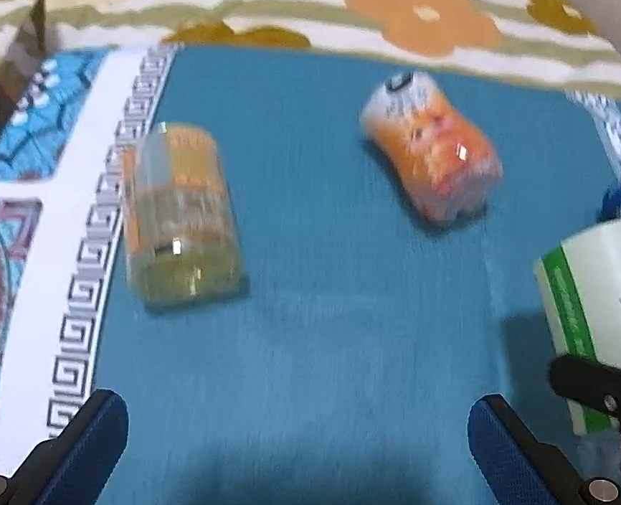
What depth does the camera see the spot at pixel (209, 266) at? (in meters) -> 0.214m
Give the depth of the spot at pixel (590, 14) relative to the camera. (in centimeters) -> 94.4cm
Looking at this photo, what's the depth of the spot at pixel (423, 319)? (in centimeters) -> 24.6cm
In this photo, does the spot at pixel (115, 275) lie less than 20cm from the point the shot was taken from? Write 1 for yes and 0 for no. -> 0
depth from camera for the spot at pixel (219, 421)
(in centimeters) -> 21.0cm
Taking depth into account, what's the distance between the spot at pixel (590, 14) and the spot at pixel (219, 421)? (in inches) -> 53.7in
